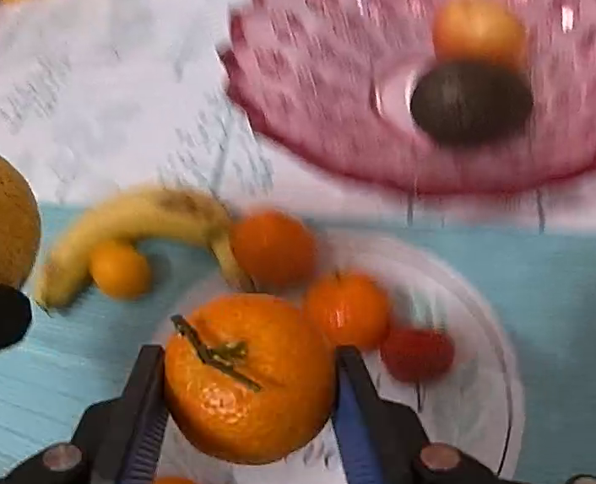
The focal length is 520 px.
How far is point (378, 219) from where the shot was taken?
30.3 cm

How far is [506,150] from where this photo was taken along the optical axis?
0.291 metres

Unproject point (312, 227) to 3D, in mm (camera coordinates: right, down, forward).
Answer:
(9, -9, 308)

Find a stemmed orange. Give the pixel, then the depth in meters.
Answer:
(247,379), 0.098 meters

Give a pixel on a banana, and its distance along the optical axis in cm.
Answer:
[138,226], 30.2 cm

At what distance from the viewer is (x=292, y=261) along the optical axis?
26.4cm

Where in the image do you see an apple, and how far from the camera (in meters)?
[479, 28], 0.296 meters

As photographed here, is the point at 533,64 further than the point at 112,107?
No

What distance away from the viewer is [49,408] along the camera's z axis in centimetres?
27.4

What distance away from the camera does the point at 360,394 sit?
100mm

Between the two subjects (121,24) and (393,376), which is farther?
(121,24)

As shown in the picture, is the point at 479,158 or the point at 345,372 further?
the point at 479,158

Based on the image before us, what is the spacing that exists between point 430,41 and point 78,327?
32.6 centimetres

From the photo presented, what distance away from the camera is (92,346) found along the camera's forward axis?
0.291 metres

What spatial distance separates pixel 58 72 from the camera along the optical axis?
0.457 meters

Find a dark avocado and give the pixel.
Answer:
[471, 104]

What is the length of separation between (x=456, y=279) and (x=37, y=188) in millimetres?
317

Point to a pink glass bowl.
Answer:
(332,116)

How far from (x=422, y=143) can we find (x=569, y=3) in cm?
16.1

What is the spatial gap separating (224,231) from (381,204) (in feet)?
0.311

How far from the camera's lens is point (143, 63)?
43.1 cm

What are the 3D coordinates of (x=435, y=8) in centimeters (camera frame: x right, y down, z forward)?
(11.2, -18.3, 36.8)
